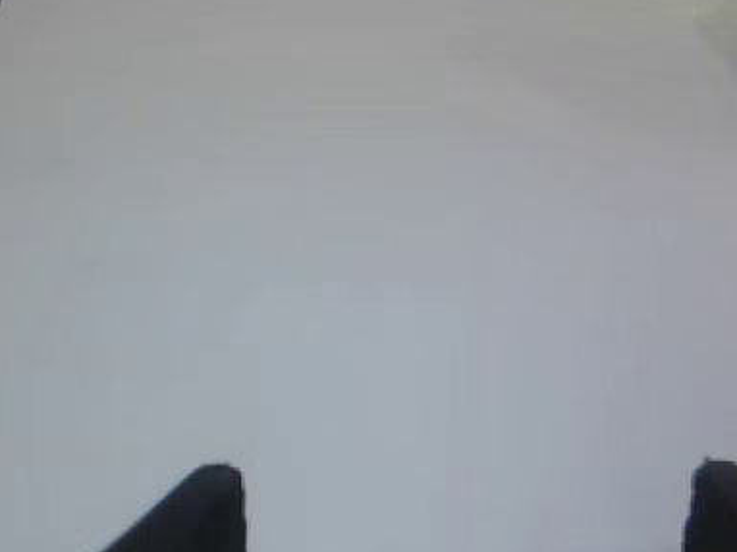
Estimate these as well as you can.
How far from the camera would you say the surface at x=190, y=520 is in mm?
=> About 102 mm.
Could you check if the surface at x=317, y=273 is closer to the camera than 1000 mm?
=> Yes.
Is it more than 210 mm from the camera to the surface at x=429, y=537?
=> Yes.
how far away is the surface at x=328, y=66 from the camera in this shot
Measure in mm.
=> About 509 mm.
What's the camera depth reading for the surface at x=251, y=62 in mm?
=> About 518 mm.
